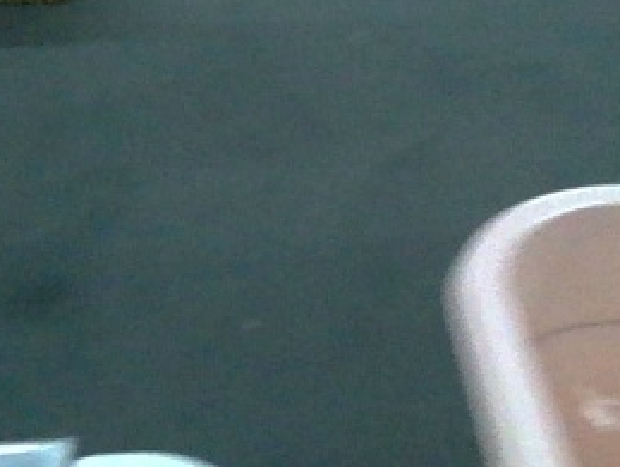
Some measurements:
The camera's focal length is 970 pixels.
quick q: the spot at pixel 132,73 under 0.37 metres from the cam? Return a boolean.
False
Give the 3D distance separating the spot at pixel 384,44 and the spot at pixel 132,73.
About 22.3 centimetres
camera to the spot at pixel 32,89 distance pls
About 78.2 centimetres
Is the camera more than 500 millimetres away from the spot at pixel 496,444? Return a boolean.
False
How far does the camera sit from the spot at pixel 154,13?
About 94.2 centimetres
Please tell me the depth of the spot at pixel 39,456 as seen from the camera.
About 40.7 centimetres
